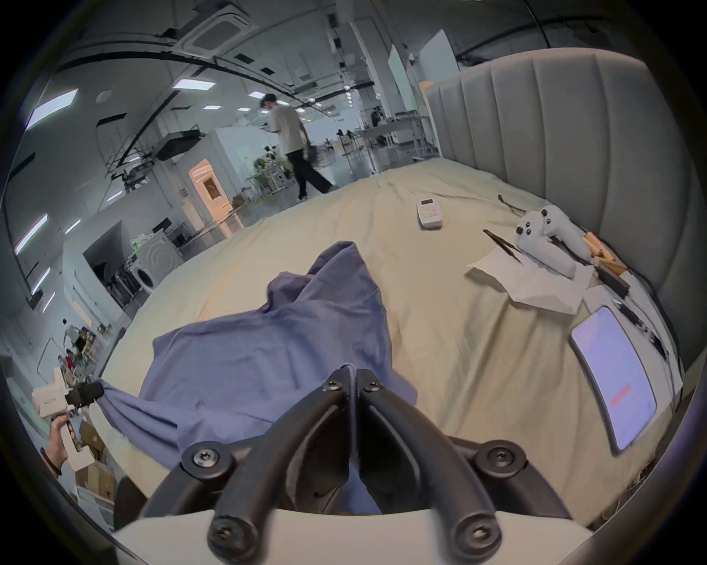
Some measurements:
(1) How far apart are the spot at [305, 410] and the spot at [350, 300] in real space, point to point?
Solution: 24.0 cm
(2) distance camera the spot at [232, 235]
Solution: 99.4 cm
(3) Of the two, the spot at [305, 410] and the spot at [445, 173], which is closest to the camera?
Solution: The spot at [305, 410]
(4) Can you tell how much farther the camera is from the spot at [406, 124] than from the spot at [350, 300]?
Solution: 211.8 cm
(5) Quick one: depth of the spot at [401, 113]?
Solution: 255.0 cm
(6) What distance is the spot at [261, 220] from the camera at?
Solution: 96.8 cm
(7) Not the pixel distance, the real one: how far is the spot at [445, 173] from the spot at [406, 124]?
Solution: 269.0 cm
